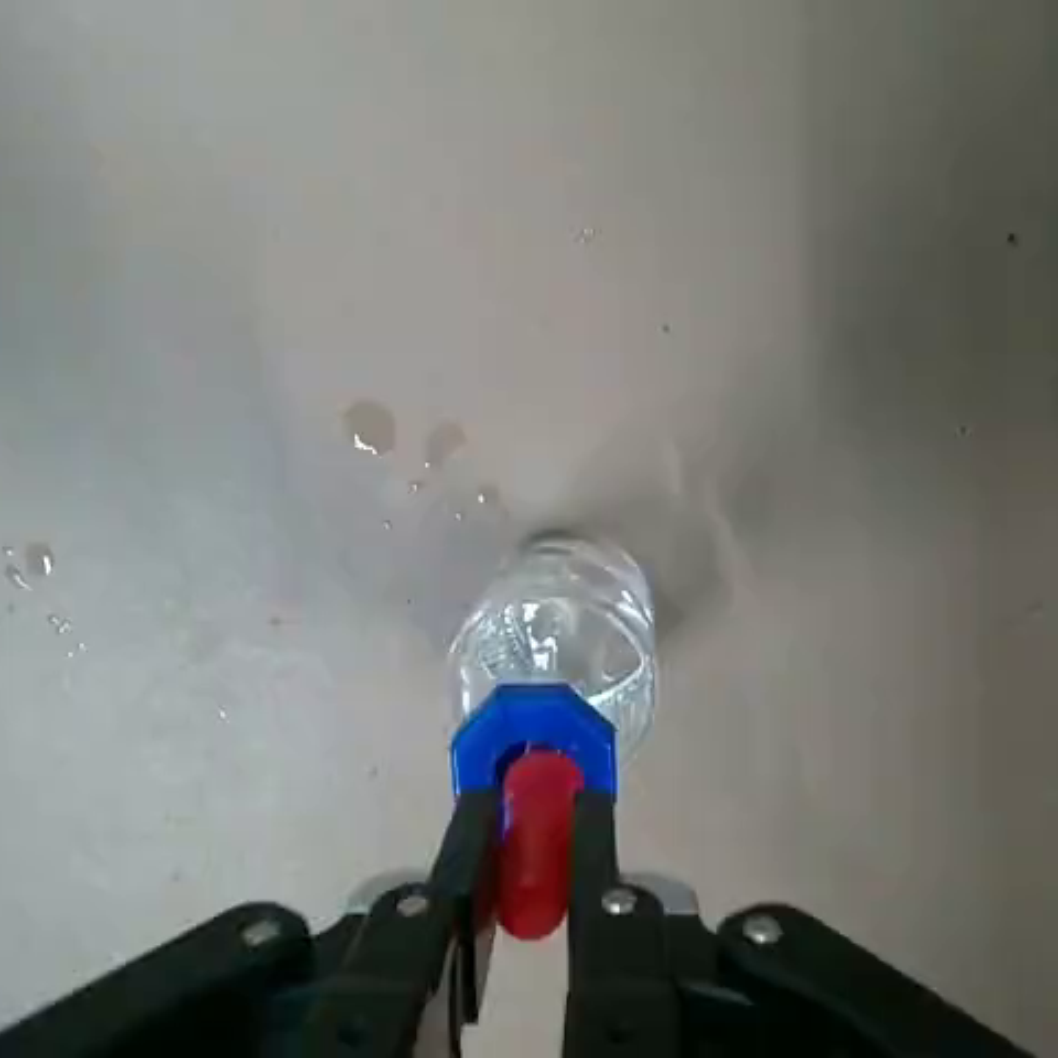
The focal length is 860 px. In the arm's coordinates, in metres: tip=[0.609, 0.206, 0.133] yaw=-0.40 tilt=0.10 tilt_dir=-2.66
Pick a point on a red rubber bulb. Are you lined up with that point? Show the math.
Red rubber bulb: at (543, 783)
Where the gripper would land: (540, 831)
Error right in the image ≈ 0.000 m
Error up in the image ≈ 0.008 m
Image right, in the arm's axes = (cos(yaw), sin(yaw)) = (cos(-0.40), sin(-0.40)) = (0.921, -0.389)
Image up, in the arm's axes = (-sin(yaw), cos(yaw)) = (0.389, 0.921)
Move = error right × image right + error up × image up = 0.000 × (0.921, -0.389) + 0.008 × (0.389, 0.921) = (0.003, 0.007) m
Goal = tip + move = (0.609, 0.206) + (0.003, 0.007) = (0.612, 0.213) m
Length of the move = √(0.003² + 0.007²) = 0.008 m
Lined up (within 0.02 m)? 0.008 < 0.02, so yes
